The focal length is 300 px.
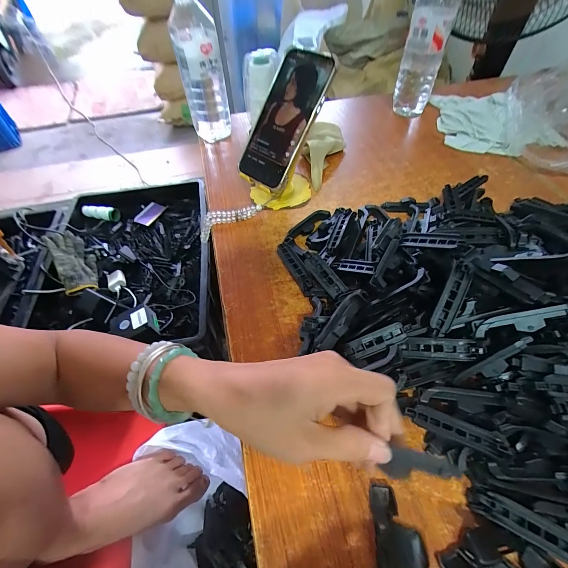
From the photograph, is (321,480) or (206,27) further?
(206,27)

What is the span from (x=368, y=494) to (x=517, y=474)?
0.364 ft

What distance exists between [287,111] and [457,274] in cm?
28.9

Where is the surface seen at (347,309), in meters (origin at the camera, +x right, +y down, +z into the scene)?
(0.061, 0.024, 0.285)

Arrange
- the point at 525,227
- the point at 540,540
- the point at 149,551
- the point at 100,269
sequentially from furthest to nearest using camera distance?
the point at 100,269 > the point at 149,551 > the point at 525,227 > the point at 540,540

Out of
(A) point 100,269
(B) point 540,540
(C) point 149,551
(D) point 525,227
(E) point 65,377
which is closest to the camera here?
(B) point 540,540

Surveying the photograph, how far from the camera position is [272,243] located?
1.276 feet

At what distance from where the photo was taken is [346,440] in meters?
0.169

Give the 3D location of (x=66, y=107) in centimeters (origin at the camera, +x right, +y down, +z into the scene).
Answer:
(-158.5, -128.7, 216.8)

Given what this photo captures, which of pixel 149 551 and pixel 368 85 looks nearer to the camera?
pixel 149 551

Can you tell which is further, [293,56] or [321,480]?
[293,56]

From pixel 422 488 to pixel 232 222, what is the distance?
354 mm

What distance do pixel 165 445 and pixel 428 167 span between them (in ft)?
1.930

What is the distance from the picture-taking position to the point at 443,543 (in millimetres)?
209

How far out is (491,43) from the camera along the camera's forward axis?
0.670 meters

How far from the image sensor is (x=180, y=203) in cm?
98.9

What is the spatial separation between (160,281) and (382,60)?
3.001ft

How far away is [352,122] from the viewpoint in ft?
1.978

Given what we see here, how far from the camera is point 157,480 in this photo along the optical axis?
1.288ft

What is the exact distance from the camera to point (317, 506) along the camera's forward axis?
22.3 centimetres

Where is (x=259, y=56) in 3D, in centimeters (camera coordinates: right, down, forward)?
(-4.1, -38.2, 49.9)

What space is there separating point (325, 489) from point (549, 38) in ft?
3.291

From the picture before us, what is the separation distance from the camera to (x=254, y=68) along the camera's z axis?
508mm
